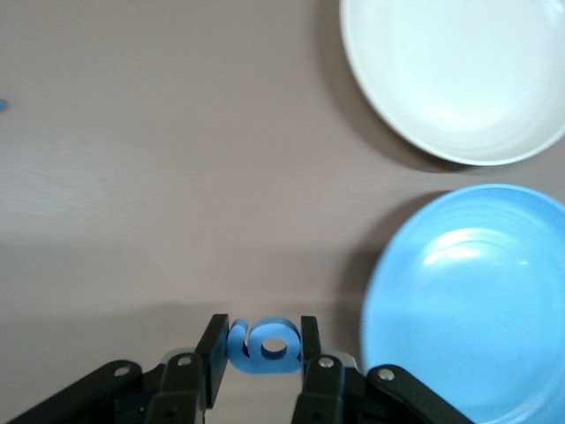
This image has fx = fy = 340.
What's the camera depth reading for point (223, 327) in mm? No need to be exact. 149 mm
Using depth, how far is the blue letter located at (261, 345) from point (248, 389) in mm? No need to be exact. 95 mm
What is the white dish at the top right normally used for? Holding or serving food
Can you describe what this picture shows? A black gripper holds a small curved blue piece above a plain greyish surface, with a white dish and a blue dish on the right.
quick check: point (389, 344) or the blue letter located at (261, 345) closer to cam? The blue letter located at (261, 345)
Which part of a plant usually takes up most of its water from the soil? The roots
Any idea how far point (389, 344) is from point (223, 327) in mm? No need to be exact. 138 mm
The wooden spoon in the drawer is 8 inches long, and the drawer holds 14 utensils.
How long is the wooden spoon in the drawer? The wooden spoon is 8 inches long.
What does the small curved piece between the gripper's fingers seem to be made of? It seems to be made of soft foam.
